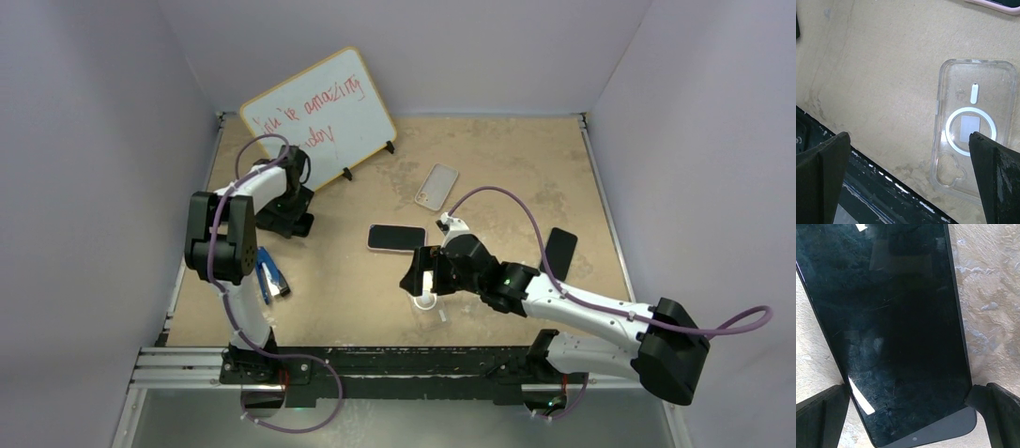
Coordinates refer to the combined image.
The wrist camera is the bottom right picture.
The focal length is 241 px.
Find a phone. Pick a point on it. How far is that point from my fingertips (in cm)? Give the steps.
Where the fingertips would meet: pixel (915, 388), depth: about 14.8 cm
Phone: pixel (889, 323), depth: about 12.7 cm
Forward = object depth - fingertip depth = 12.7 - 14.8 = -2.1 cm
Right of the fingertips: about -1.3 cm
Down from the fingertips: about -3.8 cm
Straight-line distance = sqrt(forward^2 + right^2 + down^2) = sqrt((-2.1)^2 + (-1.3)^2 + (-3.8)^2) = 4.5 cm
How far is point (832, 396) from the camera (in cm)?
12.2
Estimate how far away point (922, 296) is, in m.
0.123
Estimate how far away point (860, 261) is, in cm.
11.3
